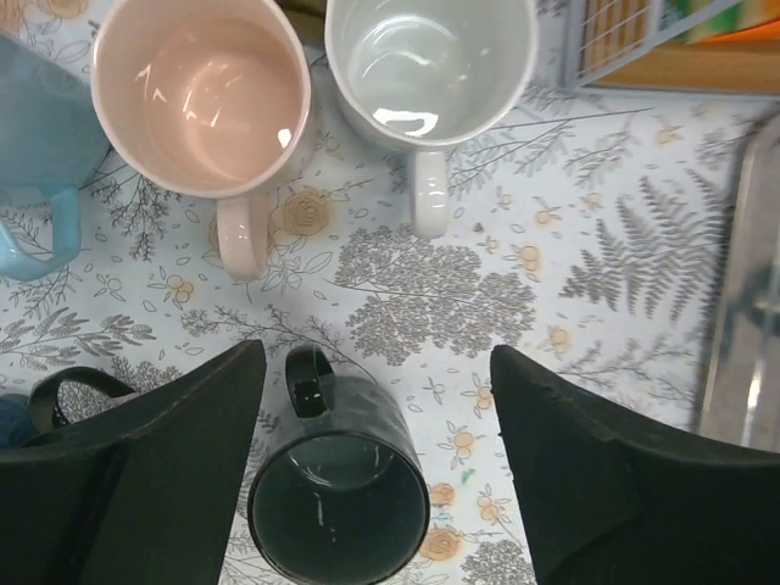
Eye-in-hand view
If you crop this photo from the bottom edge upward, is the white mug at (429, 72) the last of the two to be cut away, compared with the handle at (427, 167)?
A: yes B: no
Answer: A
Reading the image from its left edge, does the pink mug at (204, 98) come later than the light blue mug at (53, 139)?
A: no B: yes
Answer: B
After turning the picture upside down, would the white mug at (429, 72) end up nearer the bottom edge than the handle?
A: yes B: no
Answer: A
For someone facing the camera, would it be right to tell them the handle is on their left compared to the light blue mug at (53, 139)?
A: yes B: no
Answer: A
Tap the pink mug at (204, 98) on its side nearest the handle. Does it scoot right or left as the camera sees it?
A: left B: right
Answer: A
